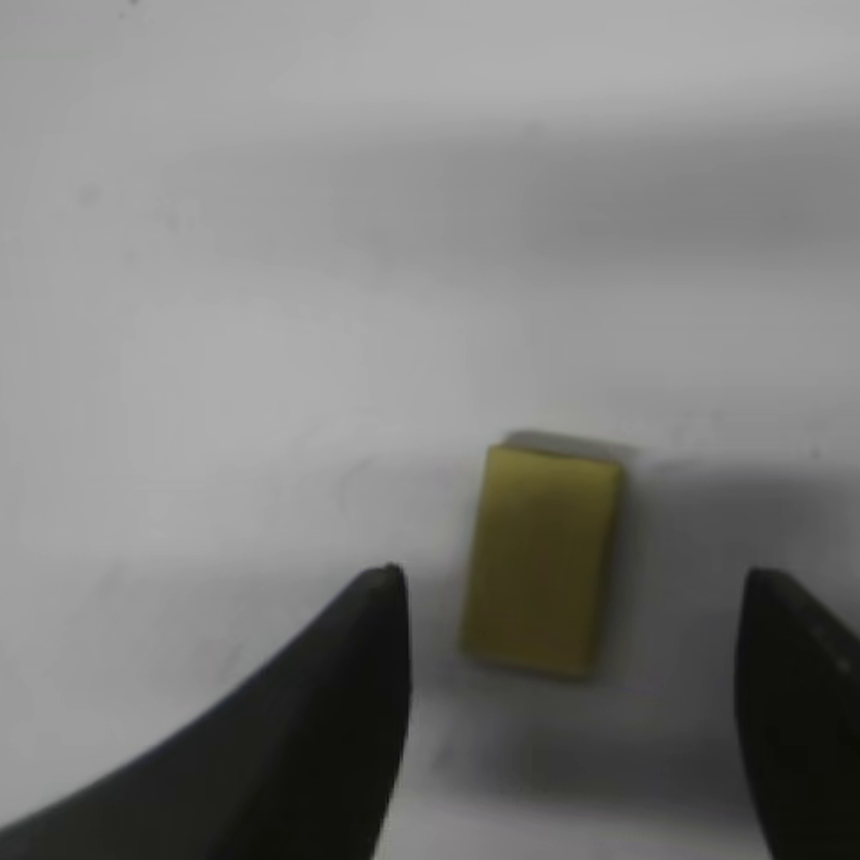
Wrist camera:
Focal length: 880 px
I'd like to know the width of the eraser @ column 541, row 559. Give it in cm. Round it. 2 cm
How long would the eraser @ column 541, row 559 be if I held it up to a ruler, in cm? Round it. 4 cm
